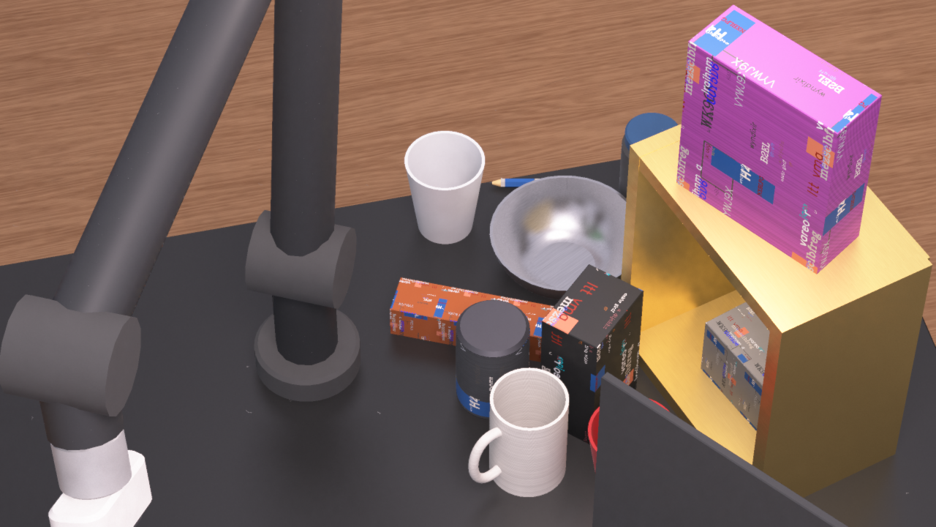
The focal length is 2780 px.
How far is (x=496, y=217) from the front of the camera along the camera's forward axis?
2947 millimetres

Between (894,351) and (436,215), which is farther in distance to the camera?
(436,215)

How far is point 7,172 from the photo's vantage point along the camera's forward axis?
4.308 metres

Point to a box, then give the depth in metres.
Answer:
(592, 341), 2.703 metres

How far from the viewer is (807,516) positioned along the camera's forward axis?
7.449ft

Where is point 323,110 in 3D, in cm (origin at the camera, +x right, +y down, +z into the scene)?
(-13.6, -14.4, 262.4)

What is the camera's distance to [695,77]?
2534 millimetres

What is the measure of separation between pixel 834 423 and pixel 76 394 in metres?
0.831

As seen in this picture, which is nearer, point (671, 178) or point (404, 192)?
point (671, 178)

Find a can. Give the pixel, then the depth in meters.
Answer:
[488,350], 2.757 meters

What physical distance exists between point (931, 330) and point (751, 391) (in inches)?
54.59

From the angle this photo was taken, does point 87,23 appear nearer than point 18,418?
No

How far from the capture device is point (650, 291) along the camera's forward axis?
9.345 feet

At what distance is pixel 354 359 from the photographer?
112.21 inches

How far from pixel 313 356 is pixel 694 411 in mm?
391

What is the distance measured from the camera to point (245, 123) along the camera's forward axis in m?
4.377

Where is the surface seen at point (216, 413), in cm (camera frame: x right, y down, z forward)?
(-25.7, 15.4, 284.4)

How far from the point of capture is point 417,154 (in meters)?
2.964

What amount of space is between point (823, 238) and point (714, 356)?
12.14 inches
